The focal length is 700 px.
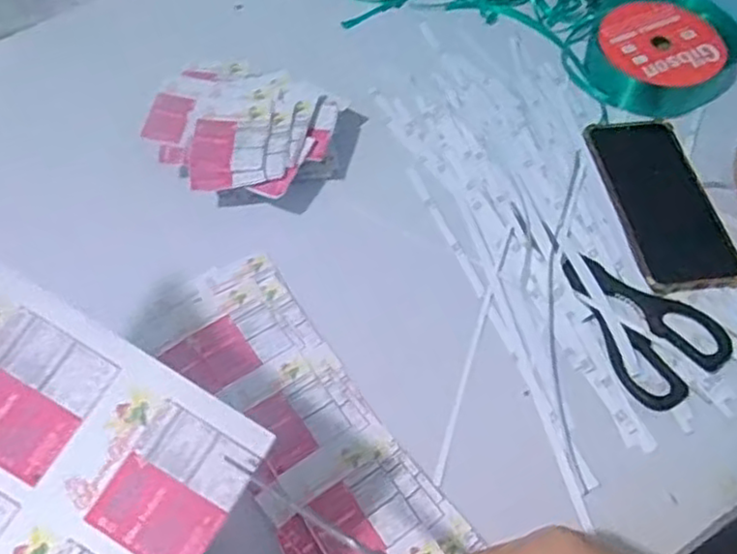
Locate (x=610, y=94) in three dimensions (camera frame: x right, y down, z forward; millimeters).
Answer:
(226, -170, 634)

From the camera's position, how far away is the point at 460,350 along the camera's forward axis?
502 mm

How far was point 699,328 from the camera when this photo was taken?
495mm

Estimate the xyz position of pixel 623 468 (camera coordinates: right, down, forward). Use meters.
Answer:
(0.166, 0.124, 0.455)

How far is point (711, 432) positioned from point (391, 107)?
0.373 meters

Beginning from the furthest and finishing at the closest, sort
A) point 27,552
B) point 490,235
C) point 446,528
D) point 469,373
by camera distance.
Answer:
1. point 490,235
2. point 469,373
3. point 446,528
4. point 27,552

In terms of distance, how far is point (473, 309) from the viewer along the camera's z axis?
1.700ft

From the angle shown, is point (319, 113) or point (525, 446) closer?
point (525, 446)

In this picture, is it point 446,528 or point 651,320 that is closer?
point 446,528

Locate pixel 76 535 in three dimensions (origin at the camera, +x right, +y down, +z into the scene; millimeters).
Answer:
(-120, 106, 297)

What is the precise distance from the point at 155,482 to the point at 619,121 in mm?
490

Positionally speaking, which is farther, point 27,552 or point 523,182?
point 523,182

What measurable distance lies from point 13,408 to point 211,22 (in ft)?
1.632

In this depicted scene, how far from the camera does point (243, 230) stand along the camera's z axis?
0.564 meters

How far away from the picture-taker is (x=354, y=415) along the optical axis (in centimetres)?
47.7

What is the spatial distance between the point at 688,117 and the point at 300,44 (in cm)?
36.9

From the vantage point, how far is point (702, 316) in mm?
498

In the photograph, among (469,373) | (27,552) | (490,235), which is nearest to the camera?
(27,552)

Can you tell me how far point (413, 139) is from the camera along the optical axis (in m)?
0.609

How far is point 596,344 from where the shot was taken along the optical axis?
0.498 meters

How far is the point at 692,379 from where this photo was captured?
0.483 metres

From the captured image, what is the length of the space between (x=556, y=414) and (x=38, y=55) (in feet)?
1.865

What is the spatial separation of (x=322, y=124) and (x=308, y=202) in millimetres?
65
